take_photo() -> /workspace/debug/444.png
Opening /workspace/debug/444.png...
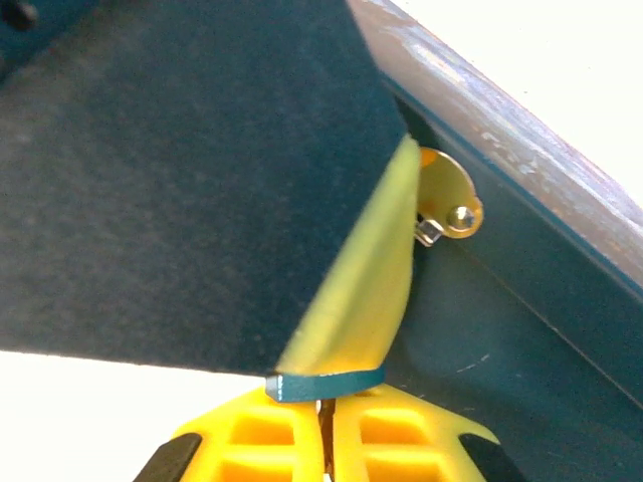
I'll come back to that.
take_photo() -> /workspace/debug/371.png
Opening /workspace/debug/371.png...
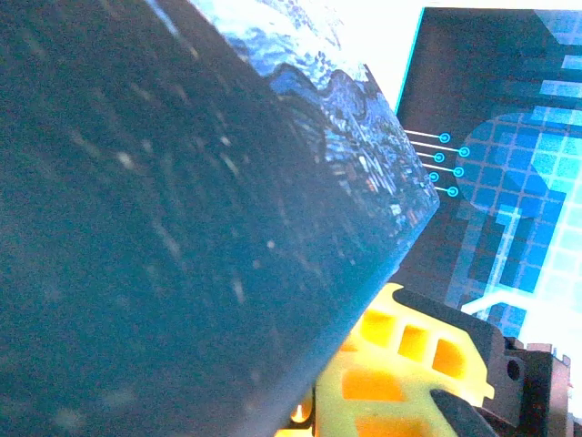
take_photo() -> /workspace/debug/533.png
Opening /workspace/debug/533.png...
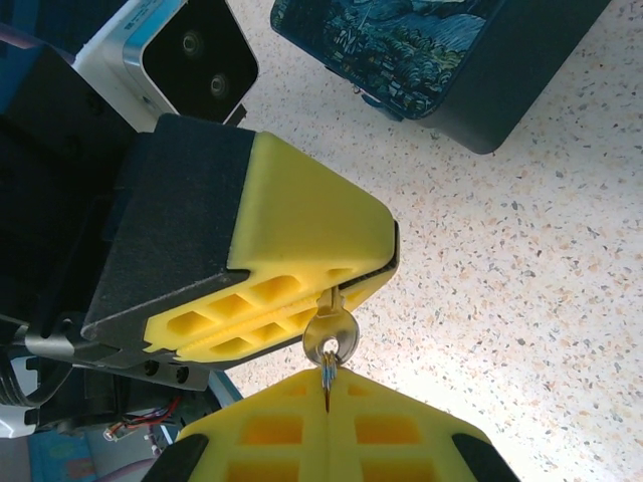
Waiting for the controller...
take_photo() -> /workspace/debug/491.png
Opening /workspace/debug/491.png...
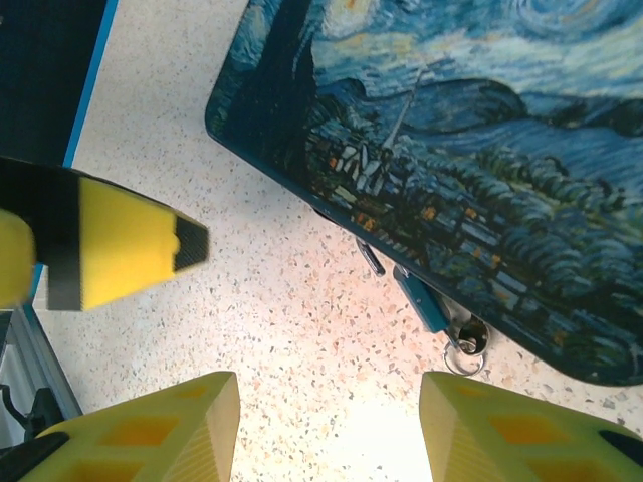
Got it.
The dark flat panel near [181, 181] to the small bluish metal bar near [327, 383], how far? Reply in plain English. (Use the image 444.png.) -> Around 4 cm, point to point.
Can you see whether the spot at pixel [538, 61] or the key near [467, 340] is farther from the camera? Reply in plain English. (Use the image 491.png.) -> The more distant is the key near [467, 340].
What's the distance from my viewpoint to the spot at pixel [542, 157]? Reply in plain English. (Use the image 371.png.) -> The camera is 58 cm from the spot at pixel [542, 157].
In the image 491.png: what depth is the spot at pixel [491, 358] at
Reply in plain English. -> Maybe 15 cm.
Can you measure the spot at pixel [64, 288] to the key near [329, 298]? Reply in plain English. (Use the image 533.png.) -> Estimated: 6 cm.
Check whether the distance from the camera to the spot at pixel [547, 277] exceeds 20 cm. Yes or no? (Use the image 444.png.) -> No.
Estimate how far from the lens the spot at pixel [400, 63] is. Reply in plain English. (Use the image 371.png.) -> That's 58 cm.
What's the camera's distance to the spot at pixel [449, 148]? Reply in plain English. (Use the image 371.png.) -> I'd estimate 65 cm.
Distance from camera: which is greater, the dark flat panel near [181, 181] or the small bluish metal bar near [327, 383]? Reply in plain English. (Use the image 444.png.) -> Probably the small bluish metal bar.
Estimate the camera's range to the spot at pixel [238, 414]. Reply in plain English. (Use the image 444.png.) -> About 7 cm from the camera.
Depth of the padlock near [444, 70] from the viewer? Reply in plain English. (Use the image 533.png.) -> Looks like 17 cm.
